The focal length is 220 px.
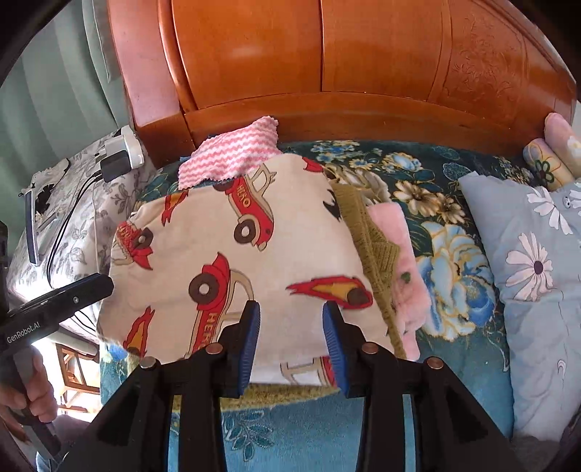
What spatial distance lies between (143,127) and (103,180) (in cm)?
15.1

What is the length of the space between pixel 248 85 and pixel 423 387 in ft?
1.574

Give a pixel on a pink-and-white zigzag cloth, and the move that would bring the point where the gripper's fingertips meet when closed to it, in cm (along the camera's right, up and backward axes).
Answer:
(233,153), offset (-10.9, 22.2, -26.5)

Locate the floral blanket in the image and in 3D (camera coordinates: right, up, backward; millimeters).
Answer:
(454, 269), at (250, -31, -270)

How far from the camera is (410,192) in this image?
0.349 meters

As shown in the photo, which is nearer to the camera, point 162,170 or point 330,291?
point 330,291

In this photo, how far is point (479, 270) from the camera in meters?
0.262

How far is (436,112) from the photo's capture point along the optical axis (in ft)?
1.233

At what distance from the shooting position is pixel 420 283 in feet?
0.553

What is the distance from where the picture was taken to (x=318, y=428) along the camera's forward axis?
0.180m

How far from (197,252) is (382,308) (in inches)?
5.97

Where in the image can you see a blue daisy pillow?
(533, 276)

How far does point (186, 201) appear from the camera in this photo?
19.2 centimetres

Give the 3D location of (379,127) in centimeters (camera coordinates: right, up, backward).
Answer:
(20.6, 27.7, -42.7)

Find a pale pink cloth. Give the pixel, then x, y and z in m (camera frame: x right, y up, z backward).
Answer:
(402, 261), at (0.099, -0.011, -0.177)

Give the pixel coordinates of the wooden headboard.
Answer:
(326,66)

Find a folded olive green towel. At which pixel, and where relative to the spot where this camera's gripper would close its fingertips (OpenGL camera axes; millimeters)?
(370,235), offset (64, 47, -41)

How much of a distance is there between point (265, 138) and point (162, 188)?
232mm

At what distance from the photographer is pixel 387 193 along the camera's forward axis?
351mm

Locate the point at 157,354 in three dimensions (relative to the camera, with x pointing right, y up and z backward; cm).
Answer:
(-10.5, -8.4, -14.1)

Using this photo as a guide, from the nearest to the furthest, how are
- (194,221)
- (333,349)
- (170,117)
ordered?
(333,349) < (194,221) < (170,117)

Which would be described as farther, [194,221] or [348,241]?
[194,221]

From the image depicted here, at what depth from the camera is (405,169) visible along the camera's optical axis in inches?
15.17
